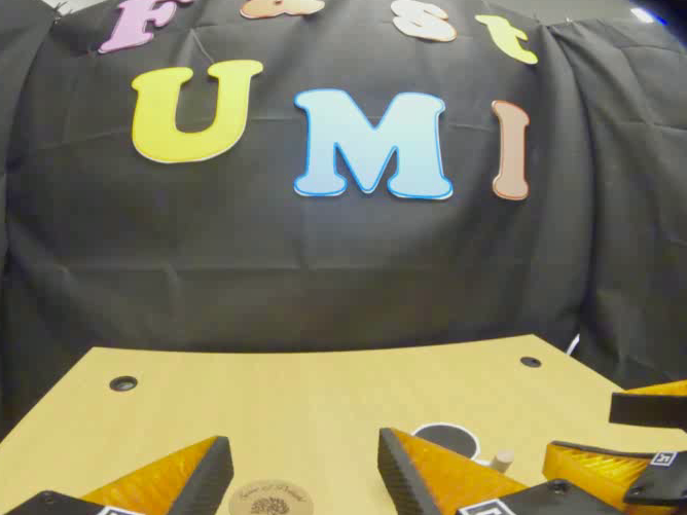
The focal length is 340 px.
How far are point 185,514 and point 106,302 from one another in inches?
35.17

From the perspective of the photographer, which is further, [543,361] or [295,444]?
[543,361]

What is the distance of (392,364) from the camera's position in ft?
2.125

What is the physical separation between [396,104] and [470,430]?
93.6 centimetres

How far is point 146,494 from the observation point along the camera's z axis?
0.202ft

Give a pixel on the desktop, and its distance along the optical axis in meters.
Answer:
(321, 404), 0.484 meters

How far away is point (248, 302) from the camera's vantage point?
2.611ft

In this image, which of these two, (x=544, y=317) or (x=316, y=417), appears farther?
(x=544, y=317)

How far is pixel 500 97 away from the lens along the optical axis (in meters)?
0.909

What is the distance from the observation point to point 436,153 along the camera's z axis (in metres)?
0.881

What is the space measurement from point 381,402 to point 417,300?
42.1 centimetres

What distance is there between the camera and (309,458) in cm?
34.4

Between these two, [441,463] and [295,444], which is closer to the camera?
[441,463]

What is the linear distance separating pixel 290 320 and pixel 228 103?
0.727m

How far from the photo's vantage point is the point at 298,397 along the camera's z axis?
1.642 ft

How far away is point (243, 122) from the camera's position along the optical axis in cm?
81.6

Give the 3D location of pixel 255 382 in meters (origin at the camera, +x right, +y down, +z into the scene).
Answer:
(-0.156, 0.258, 0.535)

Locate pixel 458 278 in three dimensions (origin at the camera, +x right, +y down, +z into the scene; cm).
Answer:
(32.8, 6.1, 88.9)
